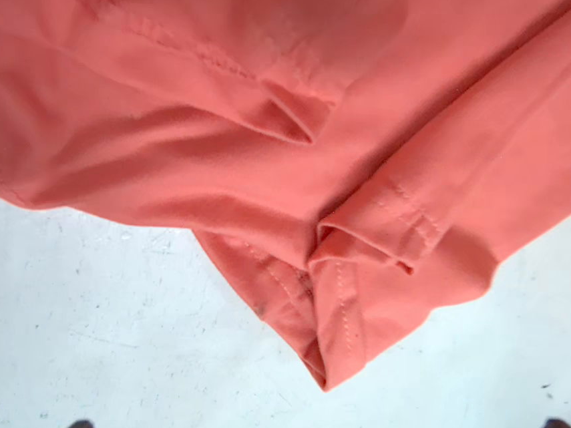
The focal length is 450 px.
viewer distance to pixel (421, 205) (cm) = 15.1
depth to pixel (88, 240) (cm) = 14.9
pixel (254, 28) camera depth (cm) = 10.5
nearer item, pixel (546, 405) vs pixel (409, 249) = pixel (409, 249)
